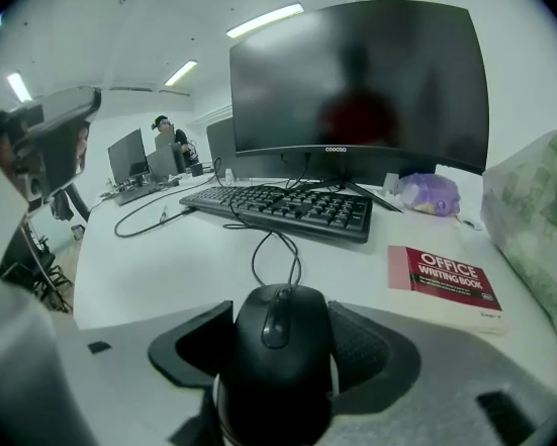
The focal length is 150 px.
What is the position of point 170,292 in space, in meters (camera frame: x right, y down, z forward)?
(-0.117, 0.074, 0.134)

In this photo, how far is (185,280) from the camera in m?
0.151

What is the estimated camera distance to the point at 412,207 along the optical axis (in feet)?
0.863

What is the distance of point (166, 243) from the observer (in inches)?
8.89

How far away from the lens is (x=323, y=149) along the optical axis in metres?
0.315

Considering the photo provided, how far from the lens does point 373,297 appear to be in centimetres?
11.4

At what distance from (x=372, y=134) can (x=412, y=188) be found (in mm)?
144

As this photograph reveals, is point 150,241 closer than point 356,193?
Yes

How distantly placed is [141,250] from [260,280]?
231 millimetres

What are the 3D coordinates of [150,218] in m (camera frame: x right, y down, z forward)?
(-0.347, -0.013, 0.340)

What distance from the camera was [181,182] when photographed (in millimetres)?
743

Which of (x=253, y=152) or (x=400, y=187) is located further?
(x=253, y=152)

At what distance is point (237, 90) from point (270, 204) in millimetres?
389

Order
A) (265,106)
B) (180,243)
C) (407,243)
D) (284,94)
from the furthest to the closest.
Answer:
1. (265,106)
2. (284,94)
3. (180,243)
4. (407,243)

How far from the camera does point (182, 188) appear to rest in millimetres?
656

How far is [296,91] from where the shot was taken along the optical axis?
11.27 inches

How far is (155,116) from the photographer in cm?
337.8

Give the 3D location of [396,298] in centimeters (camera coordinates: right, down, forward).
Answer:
(10.7, 6.8, 10.7)

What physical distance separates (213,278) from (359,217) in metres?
0.187

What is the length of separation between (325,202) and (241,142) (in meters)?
0.347

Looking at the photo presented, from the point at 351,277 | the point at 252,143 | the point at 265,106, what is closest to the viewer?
the point at 351,277

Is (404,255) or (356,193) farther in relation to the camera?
(356,193)

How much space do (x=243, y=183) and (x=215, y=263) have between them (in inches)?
17.94
